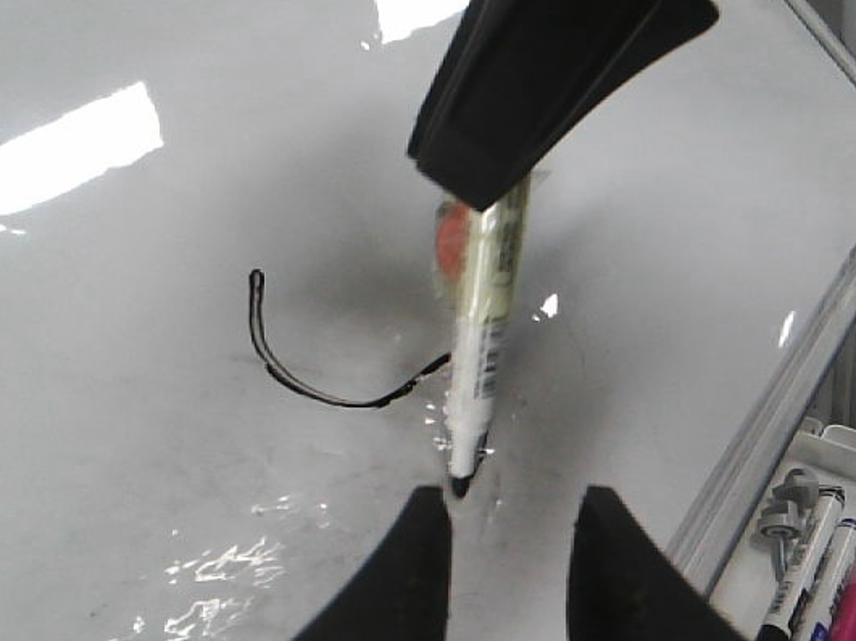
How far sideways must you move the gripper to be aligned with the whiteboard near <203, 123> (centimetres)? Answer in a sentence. With respect to the gripper tips, the lateral displacement of the whiteboard near <203, 123> is 9.1 cm to the left.
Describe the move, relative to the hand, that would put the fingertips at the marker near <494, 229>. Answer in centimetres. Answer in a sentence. The arm brings its fingertips to the marker near <494, 229> by translating the gripper 0.2 cm to the left, 2.2 cm up and 9.9 cm forward.
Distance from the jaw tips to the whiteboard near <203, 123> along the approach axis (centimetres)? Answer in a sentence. The whiteboard near <203, 123> lies ahead of the gripper tips, along the gripper axis, by 15.4 cm.
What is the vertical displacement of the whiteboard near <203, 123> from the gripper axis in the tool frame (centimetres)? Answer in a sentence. Viewed through the wrist-mounted camera, the whiteboard near <203, 123> is displaced vertically from the gripper's boresight by 4.2 cm up.
